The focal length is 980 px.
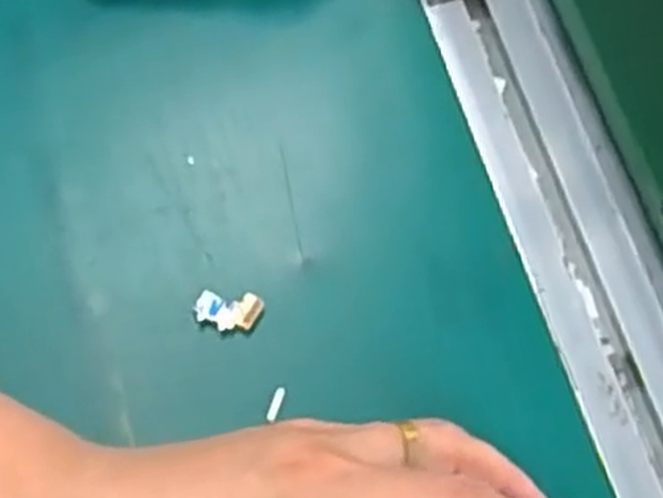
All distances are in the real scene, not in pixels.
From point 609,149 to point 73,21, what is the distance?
21.4 cm

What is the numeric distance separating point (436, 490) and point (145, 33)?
228 millimetres

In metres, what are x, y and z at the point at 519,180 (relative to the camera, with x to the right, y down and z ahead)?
(0.068, -0.025, 0.373)

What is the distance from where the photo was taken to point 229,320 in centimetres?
33.8

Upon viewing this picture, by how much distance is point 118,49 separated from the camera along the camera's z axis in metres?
0.396

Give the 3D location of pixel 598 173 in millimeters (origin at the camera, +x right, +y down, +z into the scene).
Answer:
(99, -28, 381)

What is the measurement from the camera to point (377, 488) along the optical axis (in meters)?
0.248

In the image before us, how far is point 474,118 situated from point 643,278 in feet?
0.277

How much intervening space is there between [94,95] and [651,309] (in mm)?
235

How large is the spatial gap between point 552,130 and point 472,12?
0.057 m

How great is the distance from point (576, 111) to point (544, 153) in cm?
1.9

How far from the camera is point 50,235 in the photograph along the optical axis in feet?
1.447

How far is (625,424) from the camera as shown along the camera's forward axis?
1.113 feet

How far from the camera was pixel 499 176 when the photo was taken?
37.5cm

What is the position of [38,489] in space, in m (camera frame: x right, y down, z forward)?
(-0.074, 0.061, 0.241)

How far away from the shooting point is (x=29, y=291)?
1.481ft

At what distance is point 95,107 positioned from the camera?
41.2 centimetres

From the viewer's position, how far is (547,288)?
13.90 inches
